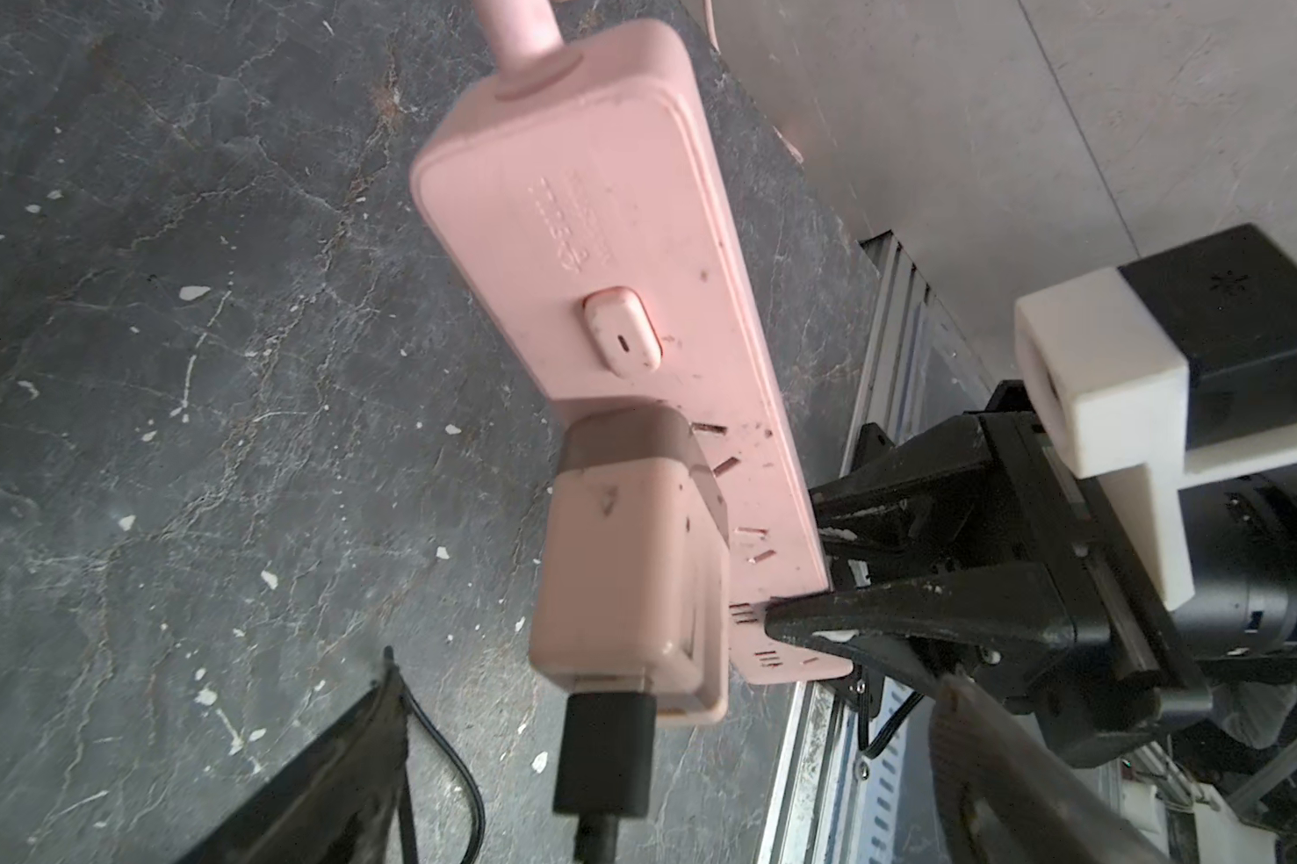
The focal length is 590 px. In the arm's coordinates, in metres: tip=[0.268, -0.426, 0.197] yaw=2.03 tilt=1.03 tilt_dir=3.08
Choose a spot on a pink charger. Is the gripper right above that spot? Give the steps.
Pink charger: pixel (621, 580)
Going straight down, the gripper lands at: (669, 721)
Gap right in the image ≈ -0.014 m
Gap up in the image ≈ 0.019 m
Image right, in the arm's axes = (cos(yaw), sin(yaw)) = (cos(2.03), sin(2.03)) = (-0.443, 0.896)
Image up, in the arm's axes = (-sin(yaw), cos(yaw)) = (-0.896, -0.443)
Move = gap right × image right + gap up × image up = -0.014 × (-0.443, 0.896) + 0.019 × (-0.896, -0.443) = (-0.011, -0.021) m
Goal = tip + move = (0.268, -0.426) + (-0.011, -0.021) = (0.257, -0.447) m
Length of the move = √((-0.011)² + (-0.021)²) = 0.024 m
Lined up (within 0.02 m)? 0.024 ≥ 0.02, so no
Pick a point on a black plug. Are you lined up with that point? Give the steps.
Black plug: pixel (603, 752)
Going straight down, the gripper lands at: (669, 721)
Gap right in the image ≈ -0.015 m
Gap up in the image ≈ -0.003 m
Image right, in the arm's axes = (cos(yaw), sin(yaw)) = (cos(2.03), sin(2.03)) = (-0.443, 0.896)
Image up, in the arm's axes = (-sin(yaw), cos(yaw)) = (-0.896, -0.443)
Move = gap right × image right + gap up × image up = -0.015 × (-0.443, 0.896) + (-0.003) × (-0.896, -0.443) = (0.009, -0.012) m
Goal = tip + move = (0.268, -0.426) + (0.009, -0.012) = (0.277, -0.438) m
Length of the move = √(0.009² + (-0.012)²) = 0.015 m
Lined up (within 0.02 m)? 0.015 < 0.02, so yes
